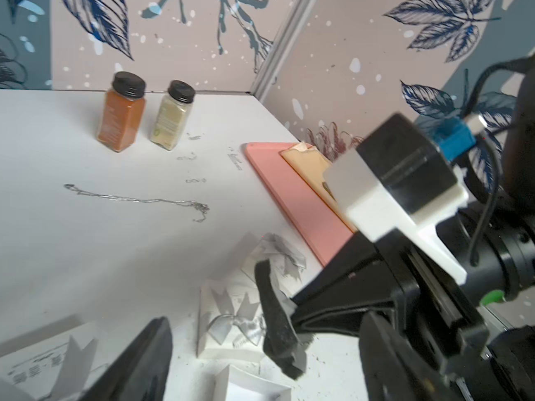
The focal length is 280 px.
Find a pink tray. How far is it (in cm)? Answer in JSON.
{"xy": [312, 224], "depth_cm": 54.9}
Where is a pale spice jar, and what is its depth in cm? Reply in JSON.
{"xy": [177, 101], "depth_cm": 44.3}
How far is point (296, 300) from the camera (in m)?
0.19
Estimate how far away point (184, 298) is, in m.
0.33
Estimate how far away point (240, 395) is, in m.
0.29
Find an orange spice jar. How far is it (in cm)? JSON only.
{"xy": [124, 101], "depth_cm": 38.5}
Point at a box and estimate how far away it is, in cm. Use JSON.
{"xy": [248, 399], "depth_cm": 28.8}
